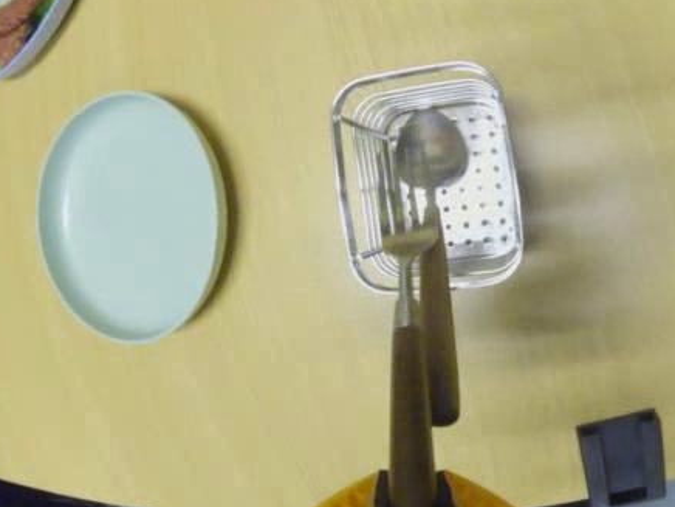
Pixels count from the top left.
<question>What distance is there between the spot at pixel [502, 400] and the pale blue plate at [133, 216], in cm?</question>
<answer>Roughly 31.0 cm.</answer>
<question>Of the spot at pixel [502, 400] and the spot at pixel [219, 64], which lies nearer to the camera?</question>
<answer>The spot at pixel [502, 400], I think.</answer>
<question>From the camera's point of view, is the spot at pixel [68, 197] more than 20 cm away? True or false?</question>
<answer>True.</answer>
<question>Given the spot at pixel [551, 273] and the spot at pixel [113, 394], return the one closer to the camera.</question>
<answer>That would be the spot at pixel [551, 273].</answer>
<question>Can you tell me which is farther away, the pale blue plate at [133, 216] or the spot at pixel [606, 337]?</question>
<answer>The pale blue plate at [133, 216] is more distant.</answer>
<question>What's the distance between the spot at pixel [606, 337] and the spot at pixel [530, 68], in cm?</question>
<answer>Around 19.6 cm.</answer>
<question>Quick one: depth of the spot at pixel [530, 68], in cm?</question>
<answer>26.9 cm, roughly.</answer>
